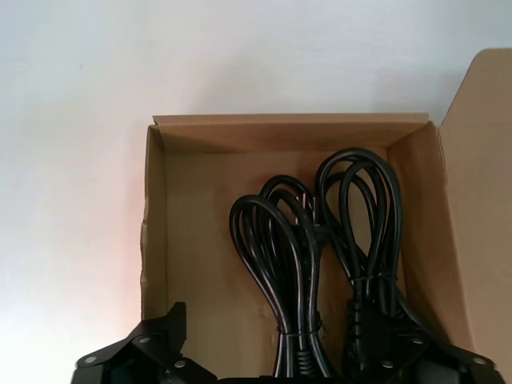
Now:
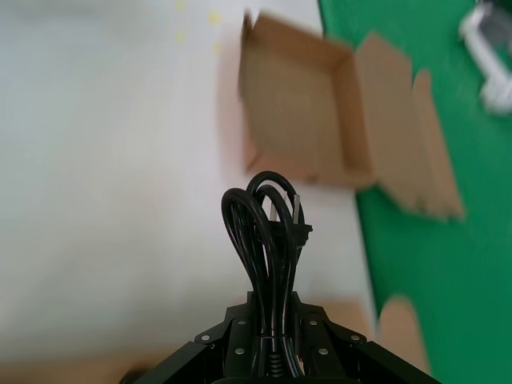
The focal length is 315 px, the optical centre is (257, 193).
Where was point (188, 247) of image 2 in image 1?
[379, 40]
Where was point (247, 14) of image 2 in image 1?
out of view
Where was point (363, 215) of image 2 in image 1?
out of view
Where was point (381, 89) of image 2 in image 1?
out of view
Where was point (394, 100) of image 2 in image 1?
out of view
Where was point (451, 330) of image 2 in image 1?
out of view
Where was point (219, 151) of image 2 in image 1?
out of view
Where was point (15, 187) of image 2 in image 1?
out of view
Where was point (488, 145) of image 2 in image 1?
out of view
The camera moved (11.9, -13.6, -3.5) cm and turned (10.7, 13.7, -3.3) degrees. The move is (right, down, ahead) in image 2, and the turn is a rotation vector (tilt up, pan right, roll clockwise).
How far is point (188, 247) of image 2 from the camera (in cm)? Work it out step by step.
Match in image 1: (379, 40)
Lens distortion: small
Without the rotation = (379, 40) rotated by (-10.7, -13.7, 3.3) degrees = (299, 118)
Shift in y = 118 - 247 = -129 px
Pixels from centre = 118 - 193 = -75 px
Depth = (focal length * move down - pixels from centre * move ahead) / shift = (315 * (-13.6) - (-75) * (-3.5)) / (-129) = (-4284 - 262.5) / (-129) = -4546.5 / (-129) = 35.2 cm
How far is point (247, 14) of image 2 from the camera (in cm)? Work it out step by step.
Match in image 1: out of view, so can't triangulate
Depth: about 45.8 cm
